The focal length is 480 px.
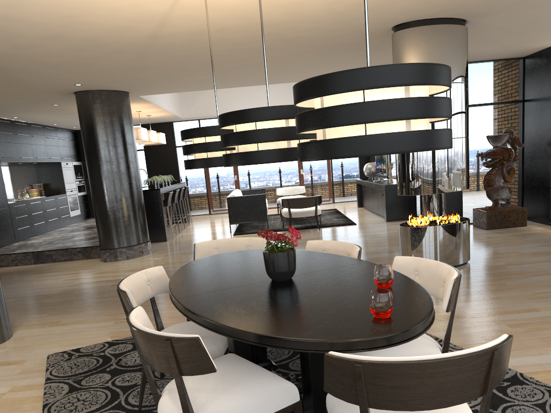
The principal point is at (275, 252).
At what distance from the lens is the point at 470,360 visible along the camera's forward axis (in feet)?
4.78

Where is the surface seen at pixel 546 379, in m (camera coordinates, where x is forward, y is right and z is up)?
(2.84, 1.62, -0.77)

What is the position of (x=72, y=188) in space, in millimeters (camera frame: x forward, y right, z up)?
(12810, -5463, 1714)

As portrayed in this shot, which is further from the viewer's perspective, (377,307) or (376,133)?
(377,307)

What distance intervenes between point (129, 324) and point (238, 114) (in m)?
1.08

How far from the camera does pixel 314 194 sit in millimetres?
13986

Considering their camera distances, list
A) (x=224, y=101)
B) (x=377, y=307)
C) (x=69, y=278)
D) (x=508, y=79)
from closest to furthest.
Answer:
(x=377, y=307) → (x=69, y=278) → (x=508, y=79) → (x=224, y=101)

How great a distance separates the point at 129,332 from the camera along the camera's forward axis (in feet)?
14.3

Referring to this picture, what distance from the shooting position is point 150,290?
3068mm

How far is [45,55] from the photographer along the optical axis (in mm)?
5069

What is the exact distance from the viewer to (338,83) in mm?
1440

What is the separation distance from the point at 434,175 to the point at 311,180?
8725 mm

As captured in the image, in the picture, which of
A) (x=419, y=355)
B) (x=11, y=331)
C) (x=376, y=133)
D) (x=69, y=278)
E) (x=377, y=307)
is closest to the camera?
(x=376, y=133)

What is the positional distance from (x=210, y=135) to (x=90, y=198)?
11.9 m

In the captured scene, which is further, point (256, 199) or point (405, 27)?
point (256, 199)

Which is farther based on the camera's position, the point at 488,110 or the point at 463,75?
the point at 488,110

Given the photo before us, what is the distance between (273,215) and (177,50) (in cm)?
711

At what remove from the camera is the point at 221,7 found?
4047 millimetres

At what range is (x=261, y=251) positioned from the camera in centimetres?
355

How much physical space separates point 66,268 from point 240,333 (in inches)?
260

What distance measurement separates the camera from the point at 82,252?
8339 mm

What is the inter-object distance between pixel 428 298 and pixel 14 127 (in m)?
10.5

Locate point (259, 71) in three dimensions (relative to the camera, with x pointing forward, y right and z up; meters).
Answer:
(7.08, -0.24, 2.70)
